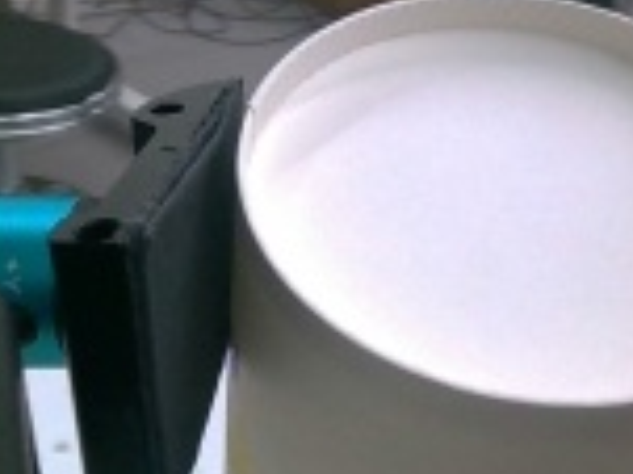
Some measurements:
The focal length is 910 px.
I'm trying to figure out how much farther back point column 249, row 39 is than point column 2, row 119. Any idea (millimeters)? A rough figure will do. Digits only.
1415

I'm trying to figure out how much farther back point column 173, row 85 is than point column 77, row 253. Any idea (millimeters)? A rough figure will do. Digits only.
2182

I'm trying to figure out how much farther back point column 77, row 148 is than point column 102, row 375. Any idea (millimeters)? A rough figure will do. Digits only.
1844

